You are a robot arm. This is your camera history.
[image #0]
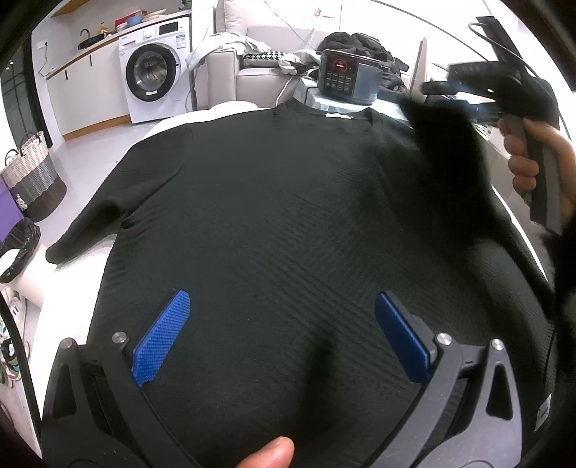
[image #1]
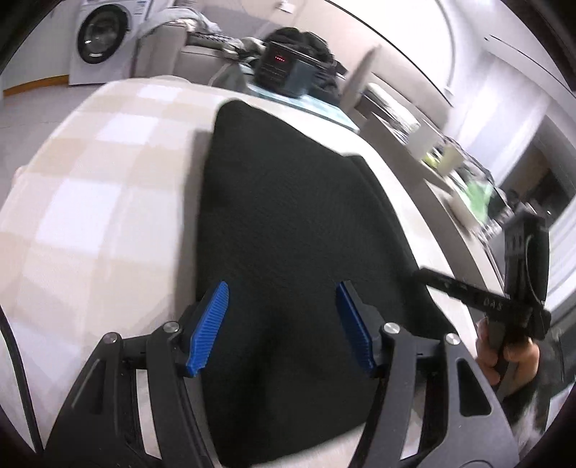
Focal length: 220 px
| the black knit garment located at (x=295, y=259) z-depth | 20 centimeters |
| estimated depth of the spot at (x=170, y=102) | 34 centimeters |
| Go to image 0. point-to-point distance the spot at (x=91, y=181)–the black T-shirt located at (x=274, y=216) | 189 centimeters |
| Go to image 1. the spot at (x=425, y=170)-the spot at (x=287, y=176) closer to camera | The spot at (x=287, y=176) |
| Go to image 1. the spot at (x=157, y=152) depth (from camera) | 25 centimeters |
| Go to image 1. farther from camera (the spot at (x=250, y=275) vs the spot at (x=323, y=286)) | The spot at (x=323, y=286) |
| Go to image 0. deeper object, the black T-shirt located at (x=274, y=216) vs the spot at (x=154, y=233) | The black T-shirt located at (x=274, y=216) |
